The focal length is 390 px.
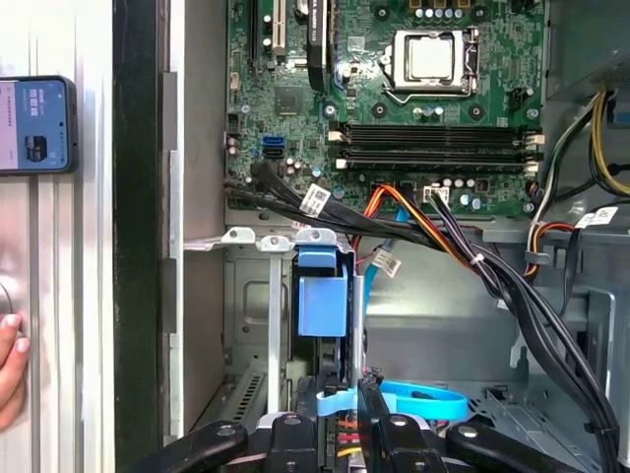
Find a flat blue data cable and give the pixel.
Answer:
(423, 402)

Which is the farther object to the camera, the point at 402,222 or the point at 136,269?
the point at 402,222

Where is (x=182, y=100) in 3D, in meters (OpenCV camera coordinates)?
(-0.055, -0.058, 0.159)

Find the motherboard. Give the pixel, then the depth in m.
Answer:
(412, 108), 0.303 m

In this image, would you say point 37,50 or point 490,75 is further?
point 37,50

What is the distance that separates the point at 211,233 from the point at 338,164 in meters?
0.11

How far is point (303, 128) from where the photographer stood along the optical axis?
0.31 metres

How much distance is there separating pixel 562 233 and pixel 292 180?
198 mm

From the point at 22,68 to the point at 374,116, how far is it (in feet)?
0.99

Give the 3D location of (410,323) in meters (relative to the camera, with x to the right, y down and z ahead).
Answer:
(0.081, 0.070, 0.329)

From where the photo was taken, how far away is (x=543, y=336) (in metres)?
0.21

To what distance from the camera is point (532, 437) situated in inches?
10.00

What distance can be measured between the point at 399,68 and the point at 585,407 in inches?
9.93

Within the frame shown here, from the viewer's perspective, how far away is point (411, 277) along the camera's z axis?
1.076 feet

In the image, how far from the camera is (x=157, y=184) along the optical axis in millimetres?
155

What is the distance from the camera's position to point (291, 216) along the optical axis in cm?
25.5

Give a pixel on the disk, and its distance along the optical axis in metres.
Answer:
(322, 304), 0.170 metres

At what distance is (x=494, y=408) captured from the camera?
0.978 ft

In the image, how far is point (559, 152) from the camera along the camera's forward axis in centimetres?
29.7

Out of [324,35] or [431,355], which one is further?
[431,355]
